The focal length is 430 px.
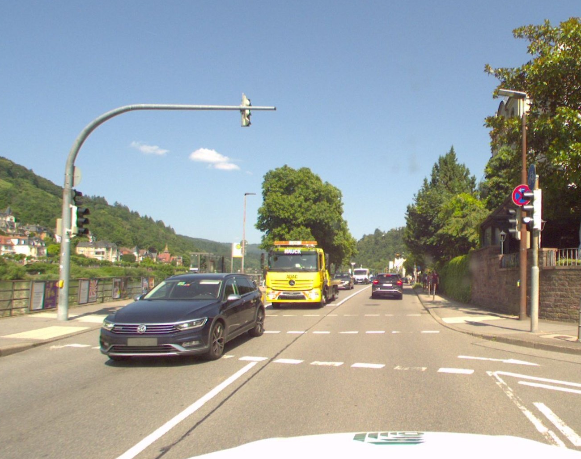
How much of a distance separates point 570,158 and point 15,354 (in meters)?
13.3

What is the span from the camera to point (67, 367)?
788cm

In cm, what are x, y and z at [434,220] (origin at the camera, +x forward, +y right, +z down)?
(2737, 954, -66)

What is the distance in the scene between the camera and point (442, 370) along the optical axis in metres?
5.95

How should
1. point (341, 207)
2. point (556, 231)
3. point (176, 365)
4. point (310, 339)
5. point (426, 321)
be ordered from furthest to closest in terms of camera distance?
point (341, 207), point (556, 231), point (426, 321), point (310, 339), point (176, 365)

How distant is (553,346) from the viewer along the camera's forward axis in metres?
6.87

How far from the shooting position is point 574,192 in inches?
526

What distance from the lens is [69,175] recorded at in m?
14.2

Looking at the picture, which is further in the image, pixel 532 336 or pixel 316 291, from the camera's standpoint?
pixel 316 291

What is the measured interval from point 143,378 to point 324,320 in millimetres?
7832

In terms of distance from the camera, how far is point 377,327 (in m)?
11.4

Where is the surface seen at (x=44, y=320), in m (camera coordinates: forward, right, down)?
(14.11, -6.84, 2.66)

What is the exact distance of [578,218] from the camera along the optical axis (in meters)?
14.9

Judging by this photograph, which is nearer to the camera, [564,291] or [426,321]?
[564,291]

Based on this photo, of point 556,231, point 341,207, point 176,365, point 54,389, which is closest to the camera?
point 54,389

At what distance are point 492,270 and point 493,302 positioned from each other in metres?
1.18

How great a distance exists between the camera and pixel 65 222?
14060 mm

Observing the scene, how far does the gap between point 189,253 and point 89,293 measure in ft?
31.5

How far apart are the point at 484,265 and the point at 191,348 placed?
12975 mm

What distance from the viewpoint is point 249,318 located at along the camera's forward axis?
9841 millimetres

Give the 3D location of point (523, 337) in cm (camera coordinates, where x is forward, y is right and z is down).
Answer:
(754, 448, 206)

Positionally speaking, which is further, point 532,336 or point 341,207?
point 341,207

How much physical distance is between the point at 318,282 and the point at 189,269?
12189 mm
